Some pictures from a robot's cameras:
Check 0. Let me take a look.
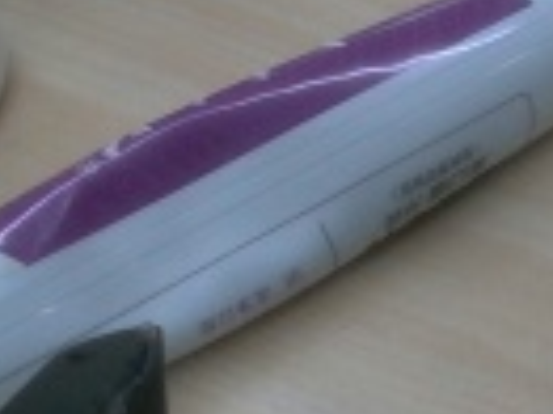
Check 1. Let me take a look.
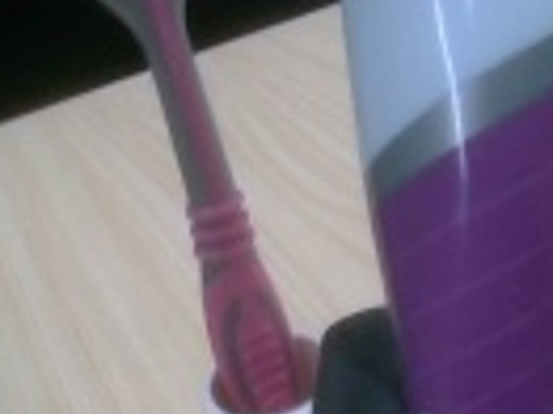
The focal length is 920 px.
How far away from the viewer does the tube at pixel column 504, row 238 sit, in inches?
3 inches
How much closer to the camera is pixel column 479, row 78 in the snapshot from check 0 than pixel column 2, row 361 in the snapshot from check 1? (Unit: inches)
6 inches
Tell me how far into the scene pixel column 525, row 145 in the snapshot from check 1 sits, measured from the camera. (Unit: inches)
3 inches
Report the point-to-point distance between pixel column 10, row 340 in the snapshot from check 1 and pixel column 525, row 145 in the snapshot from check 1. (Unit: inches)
11 inches
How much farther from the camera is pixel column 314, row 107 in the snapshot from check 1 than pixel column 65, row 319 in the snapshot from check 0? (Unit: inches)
11 inches
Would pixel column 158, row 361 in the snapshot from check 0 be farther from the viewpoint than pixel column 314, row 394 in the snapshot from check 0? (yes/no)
no
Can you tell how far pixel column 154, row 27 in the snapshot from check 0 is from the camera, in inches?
9 inches
